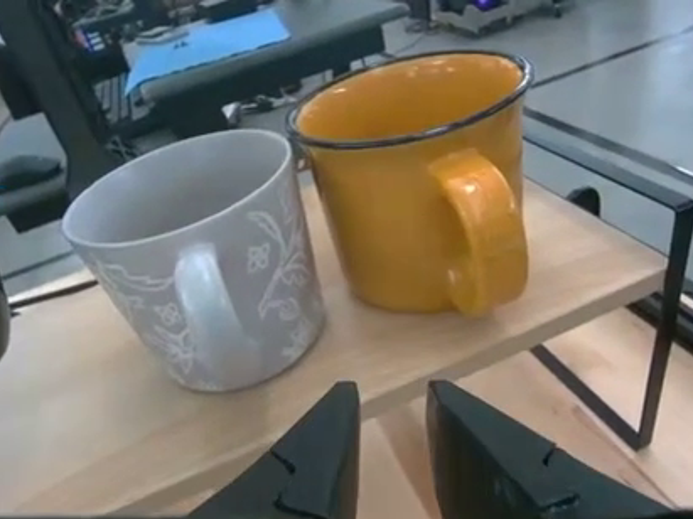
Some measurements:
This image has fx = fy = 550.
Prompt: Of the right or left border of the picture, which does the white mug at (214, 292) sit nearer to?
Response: left

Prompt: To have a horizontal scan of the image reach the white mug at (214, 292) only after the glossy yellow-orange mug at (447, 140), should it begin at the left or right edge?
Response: right

